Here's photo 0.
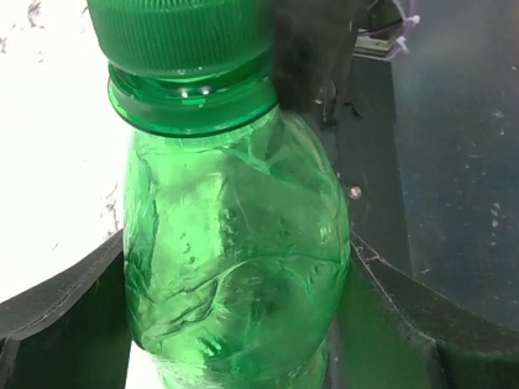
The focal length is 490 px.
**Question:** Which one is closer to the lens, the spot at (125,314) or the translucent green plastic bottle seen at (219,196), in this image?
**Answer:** the translucent green plastic bottle seen at (219,196)

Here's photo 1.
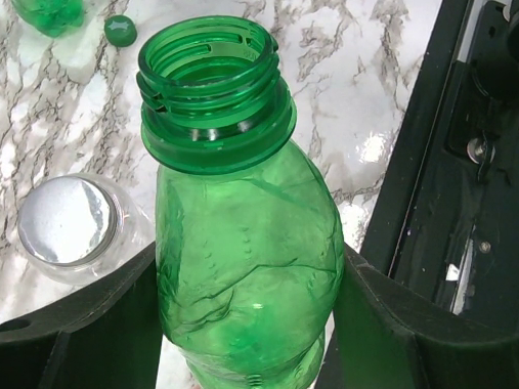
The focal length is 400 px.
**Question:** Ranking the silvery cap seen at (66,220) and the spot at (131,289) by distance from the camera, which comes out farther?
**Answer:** the silvery cap seen at (66,220)

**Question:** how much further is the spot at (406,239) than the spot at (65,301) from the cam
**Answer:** about 28.8 cm

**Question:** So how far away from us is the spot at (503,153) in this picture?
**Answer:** about 40.1 cm

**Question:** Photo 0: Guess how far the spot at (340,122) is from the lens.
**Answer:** about 43.0 cm

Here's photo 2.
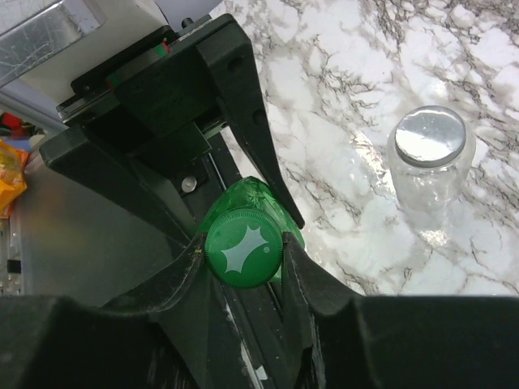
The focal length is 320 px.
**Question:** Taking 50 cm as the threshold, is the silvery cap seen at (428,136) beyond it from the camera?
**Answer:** no

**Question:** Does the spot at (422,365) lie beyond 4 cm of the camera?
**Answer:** no

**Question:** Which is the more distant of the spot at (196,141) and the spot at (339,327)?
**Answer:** the spot at (196,141)

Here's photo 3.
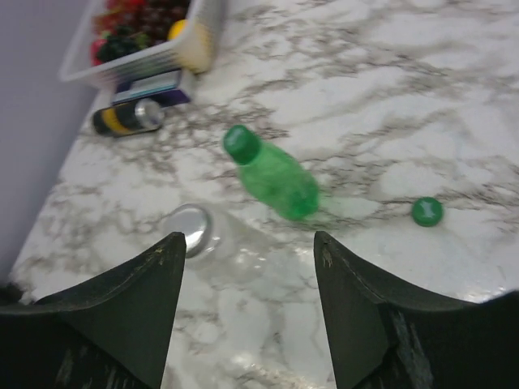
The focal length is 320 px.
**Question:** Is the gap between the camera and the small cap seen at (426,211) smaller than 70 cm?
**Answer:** yes

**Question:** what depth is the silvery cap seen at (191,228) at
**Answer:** about 30.9 cm

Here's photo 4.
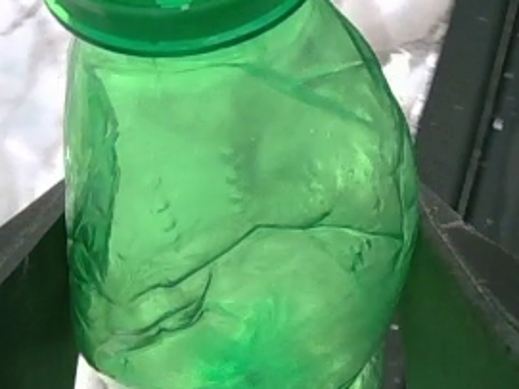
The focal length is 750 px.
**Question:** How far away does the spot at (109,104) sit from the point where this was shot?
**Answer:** about 9.7 cm

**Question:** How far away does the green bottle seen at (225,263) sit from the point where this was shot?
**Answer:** about 10.3 cm

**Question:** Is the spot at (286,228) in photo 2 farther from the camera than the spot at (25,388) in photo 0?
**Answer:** yes

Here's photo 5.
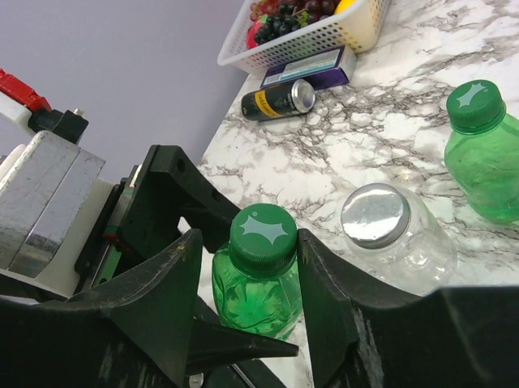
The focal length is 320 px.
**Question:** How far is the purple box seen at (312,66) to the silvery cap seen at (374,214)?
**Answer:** about 37.7 cm

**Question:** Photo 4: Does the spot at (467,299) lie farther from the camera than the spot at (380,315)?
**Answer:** no

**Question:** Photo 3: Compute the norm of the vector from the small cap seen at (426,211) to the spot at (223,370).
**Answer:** about 29.3 cm

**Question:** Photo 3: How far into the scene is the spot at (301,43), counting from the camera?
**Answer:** about 50.7 cm

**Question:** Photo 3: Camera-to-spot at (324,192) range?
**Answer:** about 39.7 cm

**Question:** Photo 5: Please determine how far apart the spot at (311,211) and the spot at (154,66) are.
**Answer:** about 47.6 cm

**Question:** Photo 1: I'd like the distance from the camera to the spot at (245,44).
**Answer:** about 8.8 cm

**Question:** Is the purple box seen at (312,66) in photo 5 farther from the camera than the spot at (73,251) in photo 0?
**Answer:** yes

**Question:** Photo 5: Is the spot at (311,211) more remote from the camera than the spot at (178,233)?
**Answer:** yes

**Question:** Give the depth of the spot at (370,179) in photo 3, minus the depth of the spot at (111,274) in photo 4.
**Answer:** 26.8 cm

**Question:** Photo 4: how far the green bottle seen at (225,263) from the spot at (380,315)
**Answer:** about 3.1 cm

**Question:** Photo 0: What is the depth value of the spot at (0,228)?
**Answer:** about 33.0 cm

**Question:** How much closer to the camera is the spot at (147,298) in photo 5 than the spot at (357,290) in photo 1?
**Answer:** 2.0 cm

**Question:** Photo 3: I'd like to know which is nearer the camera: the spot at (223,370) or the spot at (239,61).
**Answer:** the spot at (223,370)

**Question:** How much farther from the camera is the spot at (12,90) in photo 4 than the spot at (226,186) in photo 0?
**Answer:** 24.8 cm

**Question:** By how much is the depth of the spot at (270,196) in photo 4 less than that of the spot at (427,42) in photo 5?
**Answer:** 35.2 cm

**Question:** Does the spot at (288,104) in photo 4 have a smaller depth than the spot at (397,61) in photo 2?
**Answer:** yes

